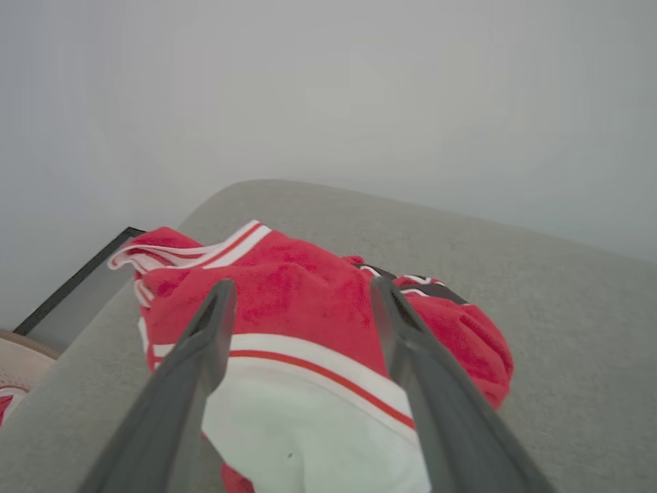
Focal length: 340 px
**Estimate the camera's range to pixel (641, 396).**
Looks like 9 in.

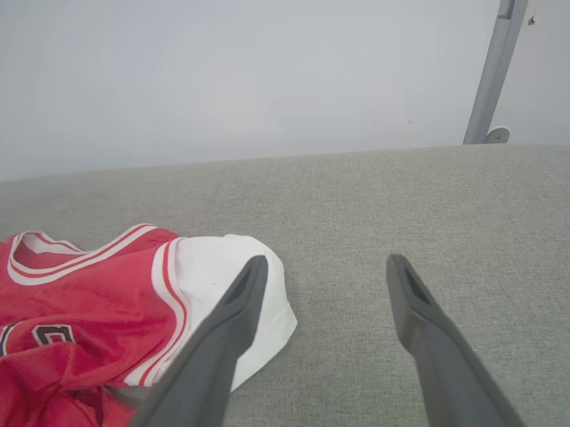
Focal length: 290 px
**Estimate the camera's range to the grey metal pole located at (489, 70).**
Looks like 17 in.

